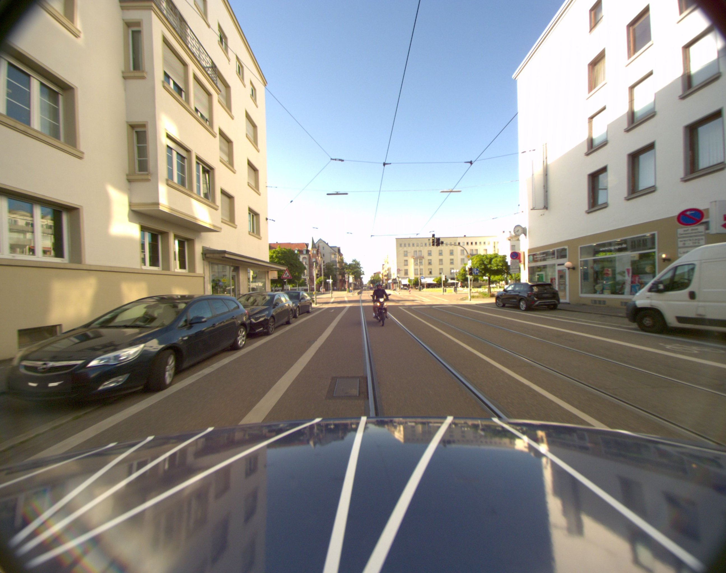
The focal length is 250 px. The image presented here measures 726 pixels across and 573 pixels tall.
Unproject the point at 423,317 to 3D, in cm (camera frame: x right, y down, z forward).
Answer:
(303, 144, 1299)

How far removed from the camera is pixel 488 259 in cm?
2566

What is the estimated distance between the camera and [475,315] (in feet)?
43.8

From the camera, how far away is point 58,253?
8024 mm

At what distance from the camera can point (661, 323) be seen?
7.16m

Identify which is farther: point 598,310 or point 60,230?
point 598,310

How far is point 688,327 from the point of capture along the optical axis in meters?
6.57

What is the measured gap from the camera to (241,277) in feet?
50.9

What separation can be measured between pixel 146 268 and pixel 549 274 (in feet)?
74.5

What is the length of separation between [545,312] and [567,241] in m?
5.49

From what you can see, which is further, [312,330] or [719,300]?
[312,330]

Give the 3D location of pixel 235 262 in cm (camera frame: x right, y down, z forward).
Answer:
(-656, -138, 1298)

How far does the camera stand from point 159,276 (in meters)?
9.31

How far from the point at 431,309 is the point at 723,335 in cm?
1170

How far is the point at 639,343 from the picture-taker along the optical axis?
6820 millimetres

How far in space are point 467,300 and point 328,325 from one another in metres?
16.8

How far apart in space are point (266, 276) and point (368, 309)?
824cm

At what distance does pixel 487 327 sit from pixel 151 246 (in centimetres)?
1319

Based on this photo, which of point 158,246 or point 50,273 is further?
point 158,246

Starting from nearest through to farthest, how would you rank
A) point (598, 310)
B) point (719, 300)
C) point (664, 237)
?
point (719, 300) < point (664, 237) < point (598, 310)

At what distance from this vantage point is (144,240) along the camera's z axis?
9.26 meters

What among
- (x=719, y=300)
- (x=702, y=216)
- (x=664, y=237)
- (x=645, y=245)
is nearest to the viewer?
(x=719, y=300)

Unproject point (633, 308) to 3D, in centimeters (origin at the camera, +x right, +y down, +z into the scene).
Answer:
(837, 58, 792)
